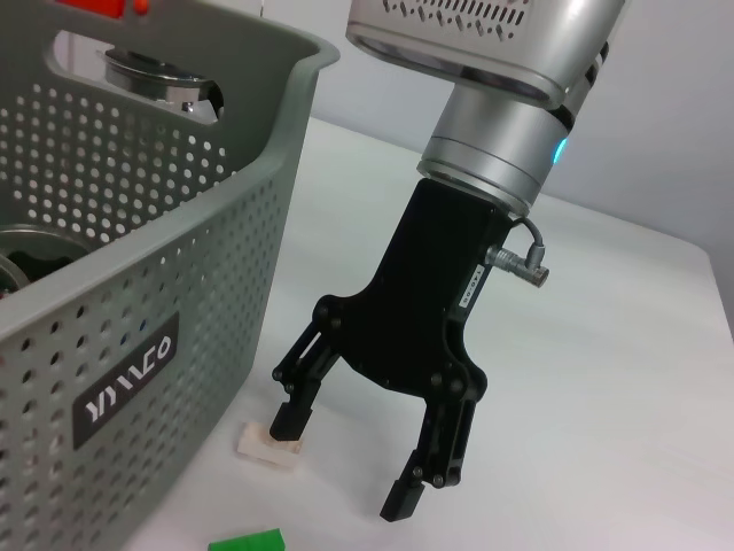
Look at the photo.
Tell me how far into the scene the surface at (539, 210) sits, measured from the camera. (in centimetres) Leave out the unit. 77.6
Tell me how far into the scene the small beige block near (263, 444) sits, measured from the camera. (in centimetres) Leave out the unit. 35.2
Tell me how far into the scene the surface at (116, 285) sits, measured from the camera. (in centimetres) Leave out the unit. 20.7
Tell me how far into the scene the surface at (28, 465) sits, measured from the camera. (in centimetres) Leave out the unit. 19.7
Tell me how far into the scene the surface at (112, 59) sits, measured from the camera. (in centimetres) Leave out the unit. 51.2
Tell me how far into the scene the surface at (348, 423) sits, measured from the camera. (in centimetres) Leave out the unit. 39.6
